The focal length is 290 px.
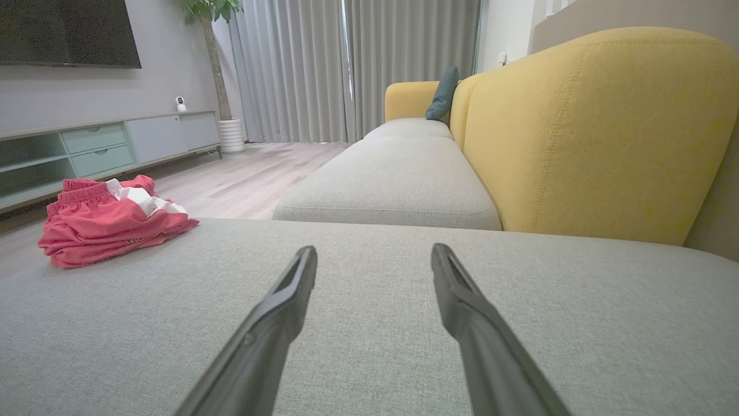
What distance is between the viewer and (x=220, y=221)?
53.7cm

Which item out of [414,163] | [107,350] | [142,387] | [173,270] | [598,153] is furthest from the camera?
[414,163]

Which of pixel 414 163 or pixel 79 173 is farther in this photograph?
pixel 79 173

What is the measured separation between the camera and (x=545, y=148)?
0.510m

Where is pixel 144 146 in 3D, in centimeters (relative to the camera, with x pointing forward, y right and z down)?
(219.2, -177.3, -66.6)

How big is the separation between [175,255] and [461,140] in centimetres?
153.9

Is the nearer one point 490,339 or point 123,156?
point 490,339

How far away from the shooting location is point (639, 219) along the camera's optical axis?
0.496m

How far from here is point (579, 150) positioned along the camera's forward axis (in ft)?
1.566

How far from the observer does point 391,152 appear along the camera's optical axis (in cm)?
110.3

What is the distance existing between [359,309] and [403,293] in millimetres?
49

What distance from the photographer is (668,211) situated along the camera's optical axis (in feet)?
1.580

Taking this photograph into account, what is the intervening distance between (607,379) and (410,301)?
0.162 meters

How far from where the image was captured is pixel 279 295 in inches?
3.34

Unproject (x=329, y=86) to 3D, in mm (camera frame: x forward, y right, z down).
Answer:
(3644, -514, -1853)

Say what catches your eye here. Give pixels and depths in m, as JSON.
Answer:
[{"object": "garment", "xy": [109, 222], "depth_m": 0.382}, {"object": "low cabinet", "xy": [87, 150], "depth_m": 1.804}]

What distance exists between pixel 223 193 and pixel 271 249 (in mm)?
1806

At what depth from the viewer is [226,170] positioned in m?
2.589
